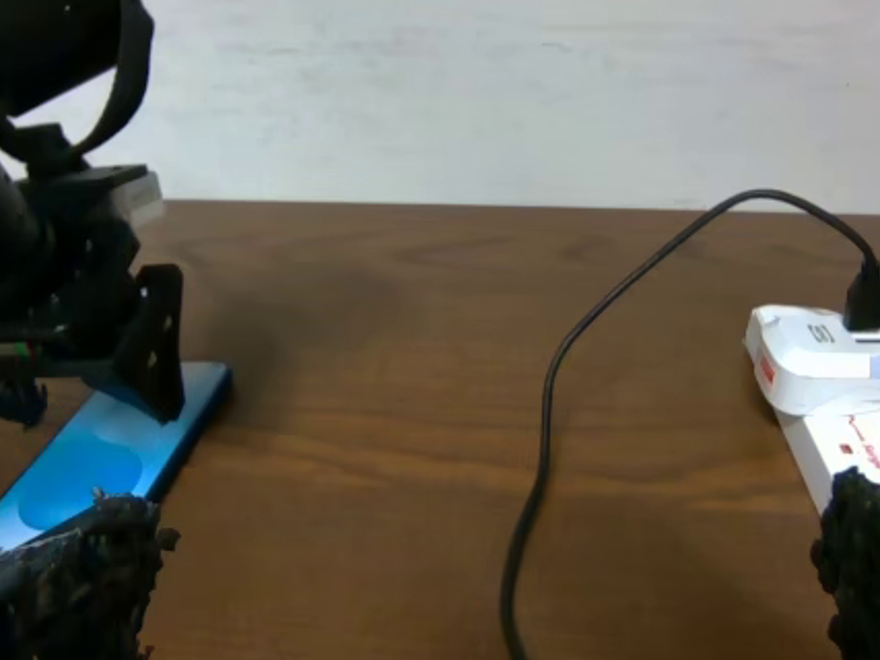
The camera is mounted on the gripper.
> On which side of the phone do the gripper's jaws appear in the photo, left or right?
Right
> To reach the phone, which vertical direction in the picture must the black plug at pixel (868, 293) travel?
Down
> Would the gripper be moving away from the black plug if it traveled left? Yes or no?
Yes
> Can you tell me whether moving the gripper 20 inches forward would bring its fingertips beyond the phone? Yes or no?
Yes
